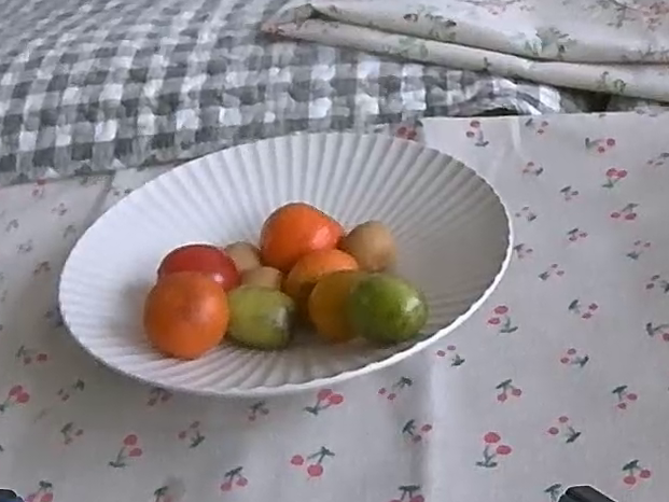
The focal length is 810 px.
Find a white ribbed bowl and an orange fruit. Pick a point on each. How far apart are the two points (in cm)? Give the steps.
White ribbed bowl: pixel (450, 225), depth ≈ 38.9 cm
Orange fruit: pixel (186, 312), depth ≈ 33.3 cm
Difference in the image plane ≈ 12.8 cm
Depth difference = 38.9 - 33.3 = 5.6 cm
Total distance = sqrt(difference in the image plane^2 + depth difference^2) = sqrt(12.8^2 + 5.6^2) = 14.0 cm
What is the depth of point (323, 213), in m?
0.40
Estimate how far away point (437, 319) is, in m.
0.32
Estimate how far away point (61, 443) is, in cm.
35.0
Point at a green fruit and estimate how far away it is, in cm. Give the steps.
Location: (385, 308)
Edge pixels: (348, 308), (427, 308)
Size in pixels = 427 - 348 = 79 px
Actual size ≈ 3.2 cm
Distance from the camera = focal length * actual size / size in pixels = 810 * 3.2 / 79 = 32.8 cm
